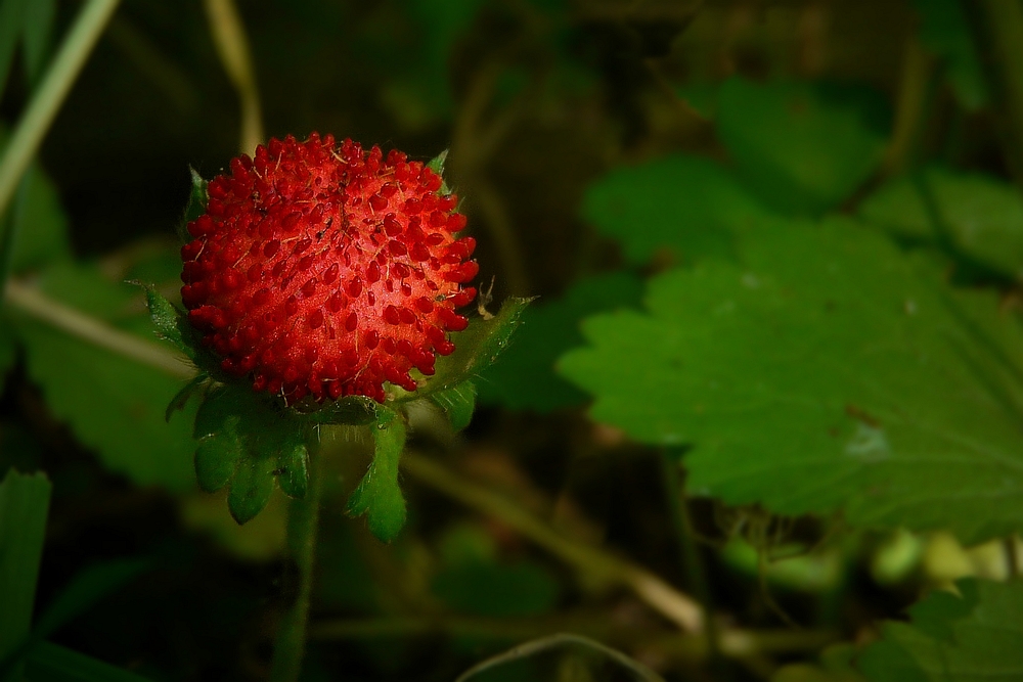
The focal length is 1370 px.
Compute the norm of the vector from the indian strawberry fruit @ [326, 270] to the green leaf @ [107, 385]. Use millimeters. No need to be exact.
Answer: Approx. 29 mm.
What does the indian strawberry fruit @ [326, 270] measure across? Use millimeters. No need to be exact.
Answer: Approx. 11 mm.
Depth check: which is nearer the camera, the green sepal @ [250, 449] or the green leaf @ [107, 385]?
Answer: The green sepal.
